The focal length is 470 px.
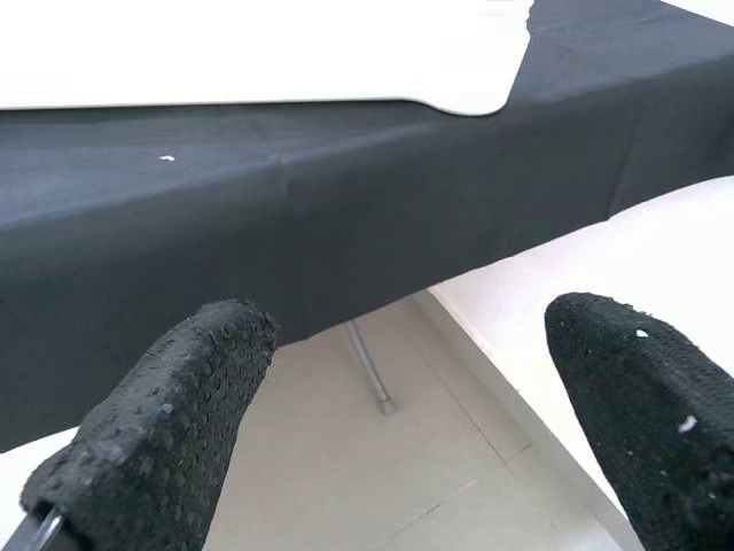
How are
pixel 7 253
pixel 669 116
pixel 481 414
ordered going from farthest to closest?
pixel 481 414, pixel 669 116, pixel 7 253

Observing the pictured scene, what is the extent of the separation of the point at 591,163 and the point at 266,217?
0.724ft

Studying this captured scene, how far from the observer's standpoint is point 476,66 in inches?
9.34

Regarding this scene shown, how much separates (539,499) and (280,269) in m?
0.80

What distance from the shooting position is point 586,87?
28.2cm

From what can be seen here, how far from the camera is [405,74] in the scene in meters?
0.24

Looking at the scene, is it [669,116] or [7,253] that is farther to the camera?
[669,116]

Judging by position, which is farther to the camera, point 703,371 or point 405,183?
point 405,183

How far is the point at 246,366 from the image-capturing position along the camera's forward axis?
8.6cm

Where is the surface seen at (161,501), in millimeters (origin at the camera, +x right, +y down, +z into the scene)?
(-28, 30, 60)

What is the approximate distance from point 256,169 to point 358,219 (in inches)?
2.29

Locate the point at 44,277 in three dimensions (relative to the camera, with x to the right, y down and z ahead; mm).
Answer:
(-132, 1, 186)

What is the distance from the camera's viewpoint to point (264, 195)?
0.700 ft

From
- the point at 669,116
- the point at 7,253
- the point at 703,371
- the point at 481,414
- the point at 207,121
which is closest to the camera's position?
the point at 703,371

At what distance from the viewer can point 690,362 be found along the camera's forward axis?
68 mm

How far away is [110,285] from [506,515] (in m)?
0.81

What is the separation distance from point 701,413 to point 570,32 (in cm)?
36.7

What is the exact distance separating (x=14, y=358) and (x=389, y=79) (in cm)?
21.6

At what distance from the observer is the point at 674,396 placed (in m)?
0.06

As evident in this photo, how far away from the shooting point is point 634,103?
30.0cm

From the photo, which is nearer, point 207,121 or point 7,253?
point 7,253

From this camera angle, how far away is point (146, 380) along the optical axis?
0.211 feet

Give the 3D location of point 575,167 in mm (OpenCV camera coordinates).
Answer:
(133, -70, 302)
